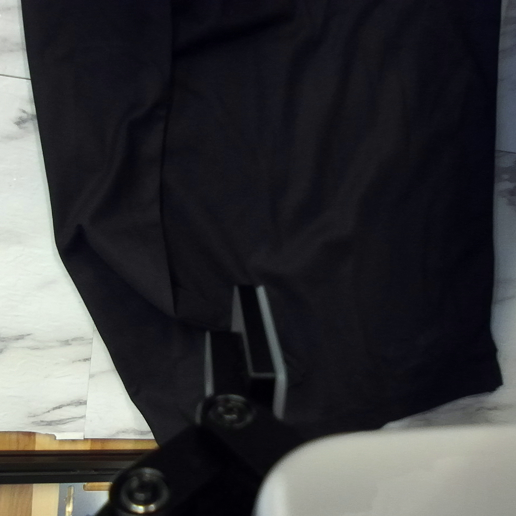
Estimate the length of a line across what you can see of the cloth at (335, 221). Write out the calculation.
Actual span ≈ 37.7 cm
Edge pixels: (53, 221), (492, 221)
Span in the image = 492 - 53 = 439 px
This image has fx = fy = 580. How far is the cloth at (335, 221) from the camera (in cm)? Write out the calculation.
Depth = focal length * actual span / span in the image = 580 * 37.7 / 439 = 49.8 cm
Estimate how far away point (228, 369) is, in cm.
12.5
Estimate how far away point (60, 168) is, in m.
0.42
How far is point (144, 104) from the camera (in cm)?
42.2
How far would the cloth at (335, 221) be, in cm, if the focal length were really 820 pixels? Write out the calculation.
Depth = focal length * actual span / span in the image = 820 * 37.7 / 439 = 70.4 cm
